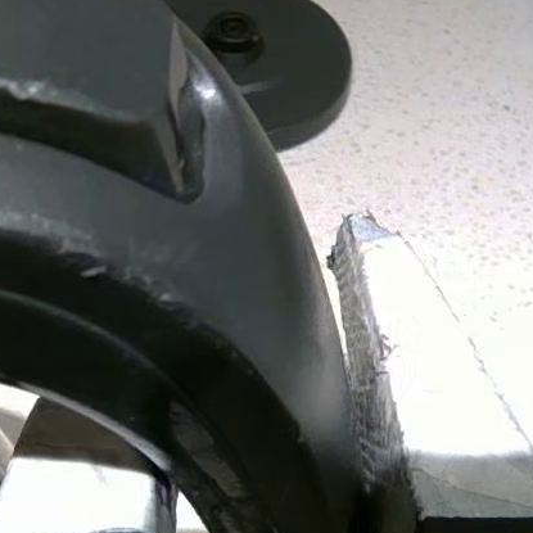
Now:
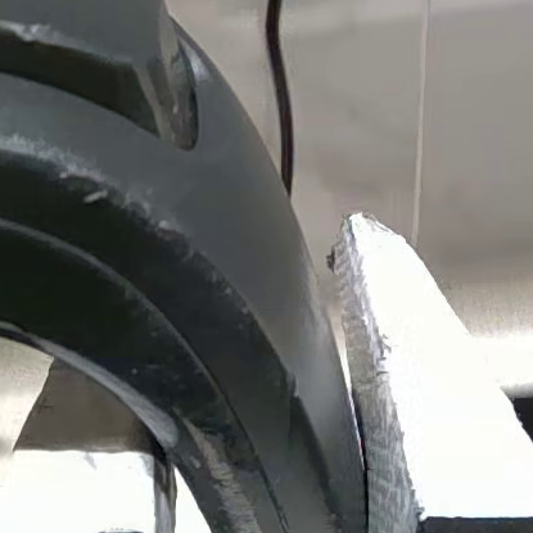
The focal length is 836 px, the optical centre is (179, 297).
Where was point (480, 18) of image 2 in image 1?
out of view
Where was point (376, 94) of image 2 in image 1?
out of view
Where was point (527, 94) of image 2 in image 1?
out of view
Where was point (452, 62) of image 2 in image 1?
out of view
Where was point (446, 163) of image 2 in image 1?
out of view
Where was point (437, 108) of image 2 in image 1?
out of view
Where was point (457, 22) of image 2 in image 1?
out of view
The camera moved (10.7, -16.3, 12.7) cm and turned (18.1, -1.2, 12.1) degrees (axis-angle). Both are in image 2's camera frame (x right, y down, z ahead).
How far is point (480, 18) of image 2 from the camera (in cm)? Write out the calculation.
In image 1: out of view, so can't triangulate
Estimated depth ≈ 40.5 cm
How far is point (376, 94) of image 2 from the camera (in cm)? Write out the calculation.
In image 1: out of view, so can't triangulate
Estimated depth ≈ 42.2 cm
